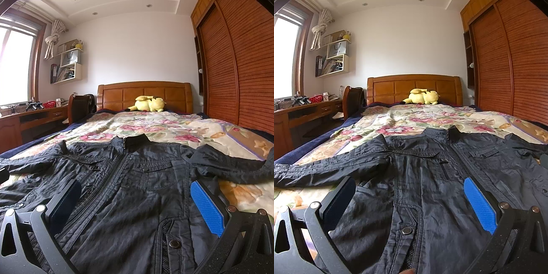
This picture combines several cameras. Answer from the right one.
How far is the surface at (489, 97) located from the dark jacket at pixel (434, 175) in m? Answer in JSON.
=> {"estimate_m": 1.40}
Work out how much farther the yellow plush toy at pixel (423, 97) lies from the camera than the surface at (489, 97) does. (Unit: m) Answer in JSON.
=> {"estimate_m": 0.31}
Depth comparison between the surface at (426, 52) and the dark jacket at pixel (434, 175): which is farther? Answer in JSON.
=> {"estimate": "surface at (426, 52)"}
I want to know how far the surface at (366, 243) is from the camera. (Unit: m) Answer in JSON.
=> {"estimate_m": 0.12}
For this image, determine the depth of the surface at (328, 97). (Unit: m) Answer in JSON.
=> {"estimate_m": 1.62}
